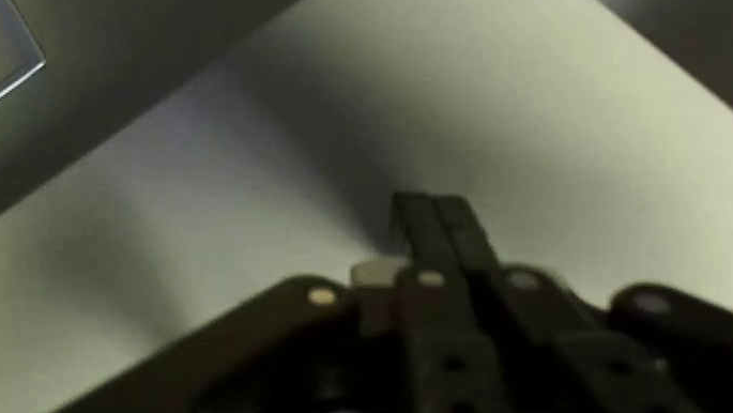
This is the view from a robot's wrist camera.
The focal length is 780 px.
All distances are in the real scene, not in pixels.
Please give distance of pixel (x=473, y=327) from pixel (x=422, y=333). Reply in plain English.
It comes to 0.9 cm.
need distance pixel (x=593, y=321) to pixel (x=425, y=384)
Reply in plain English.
Around 4.0 cm.
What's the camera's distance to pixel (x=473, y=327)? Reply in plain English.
That's 11.2 cm.
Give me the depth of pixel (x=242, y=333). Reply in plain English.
Roughly 10.9 cm from the viewpoint.
